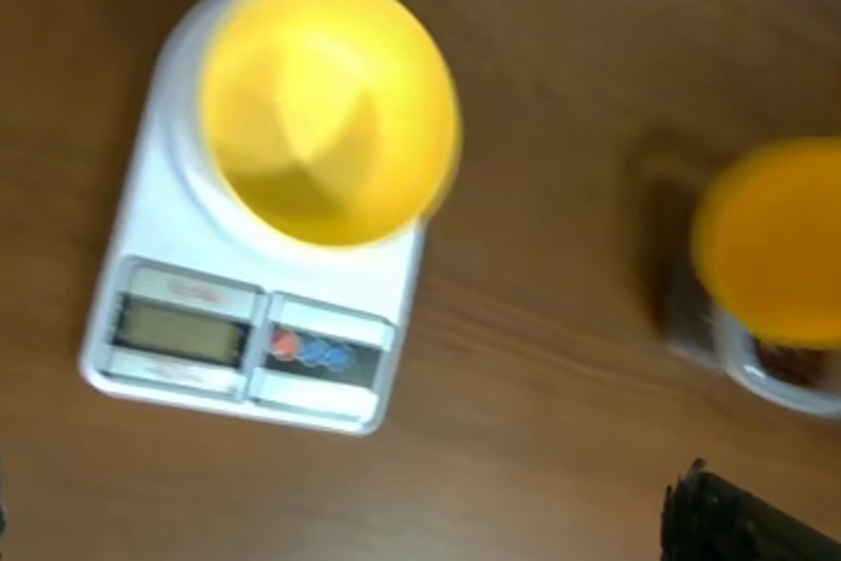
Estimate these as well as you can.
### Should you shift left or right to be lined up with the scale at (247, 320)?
Left.

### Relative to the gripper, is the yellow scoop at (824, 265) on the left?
No.

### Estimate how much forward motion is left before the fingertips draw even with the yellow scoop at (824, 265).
14.1 centimeters.

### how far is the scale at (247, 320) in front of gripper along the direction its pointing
22.8 centimeters.

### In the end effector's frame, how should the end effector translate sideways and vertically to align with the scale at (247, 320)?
4.7 centimeters left; 11.1 centimeters down.

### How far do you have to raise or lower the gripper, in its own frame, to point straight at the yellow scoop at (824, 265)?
3.6 centimeters down.

